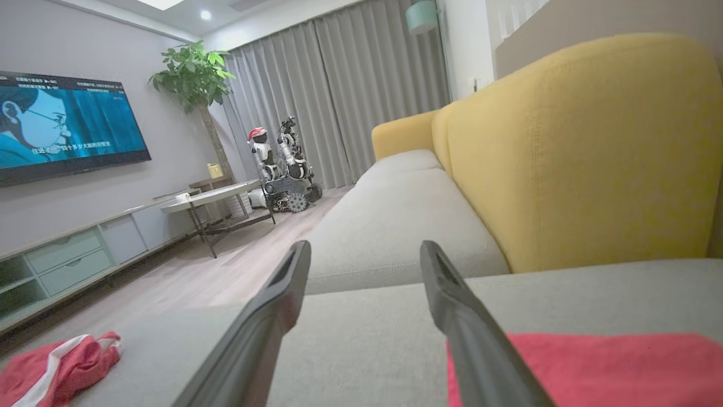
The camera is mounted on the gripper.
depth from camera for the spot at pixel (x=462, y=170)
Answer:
1.084 meters
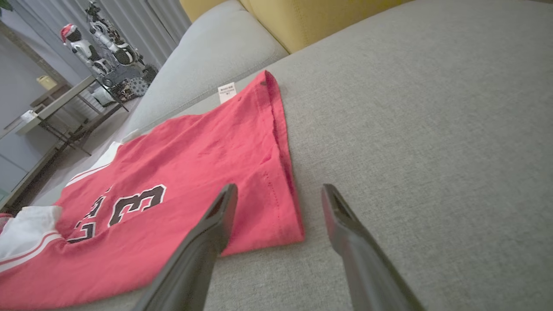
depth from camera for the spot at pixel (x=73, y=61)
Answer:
2.916 meters
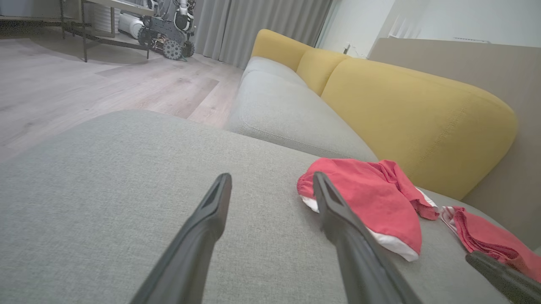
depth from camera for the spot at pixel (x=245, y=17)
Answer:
3.090 meters
